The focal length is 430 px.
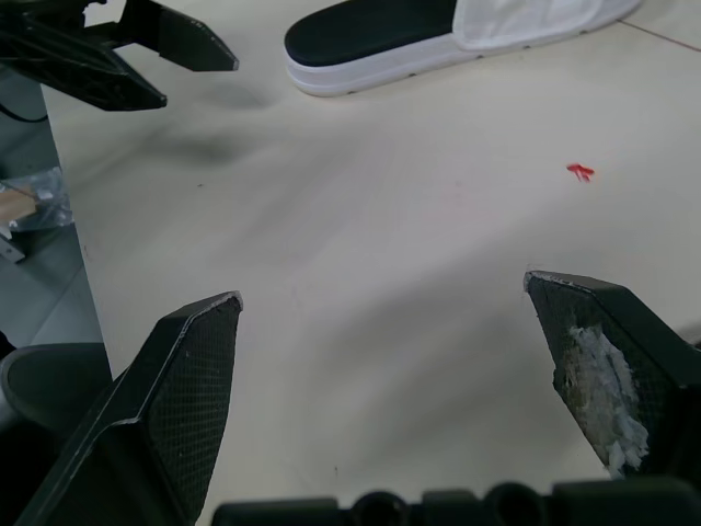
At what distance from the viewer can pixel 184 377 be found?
70mm

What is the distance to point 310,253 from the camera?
22.5cm

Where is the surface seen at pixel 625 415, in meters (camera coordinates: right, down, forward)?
(0.043, 0.024, 0.067)

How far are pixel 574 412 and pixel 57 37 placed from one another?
24.4 cm

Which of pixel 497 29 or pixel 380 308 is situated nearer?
pixel 380 308

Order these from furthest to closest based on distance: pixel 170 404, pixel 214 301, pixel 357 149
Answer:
1. pixel 357 149
2. pixel 214 301
3. pixel 170 404

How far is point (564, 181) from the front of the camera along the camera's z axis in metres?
0.232

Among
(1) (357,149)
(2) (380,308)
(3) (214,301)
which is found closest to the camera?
(3) (214,301)

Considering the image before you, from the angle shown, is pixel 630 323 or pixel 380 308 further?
pixel 380 308

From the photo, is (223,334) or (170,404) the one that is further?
(223,334)

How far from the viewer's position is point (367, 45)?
0.285 metres

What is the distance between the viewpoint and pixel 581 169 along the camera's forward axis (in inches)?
9.29

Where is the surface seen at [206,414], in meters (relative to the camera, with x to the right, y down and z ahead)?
(-0.027, 0.027, 0.077)

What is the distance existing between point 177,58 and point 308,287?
17.2 cm

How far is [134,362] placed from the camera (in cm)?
6.8

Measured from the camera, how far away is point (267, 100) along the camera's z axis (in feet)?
1.020

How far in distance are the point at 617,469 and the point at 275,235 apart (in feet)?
0.638

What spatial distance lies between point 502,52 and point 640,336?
0.286m

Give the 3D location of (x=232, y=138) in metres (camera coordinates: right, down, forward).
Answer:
(-0.083, -0.086, 0.290)

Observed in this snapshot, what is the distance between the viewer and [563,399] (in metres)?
0.087

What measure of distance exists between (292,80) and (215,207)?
12.5cm

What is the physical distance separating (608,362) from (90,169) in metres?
0.332

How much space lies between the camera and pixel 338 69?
28.9 centimetres
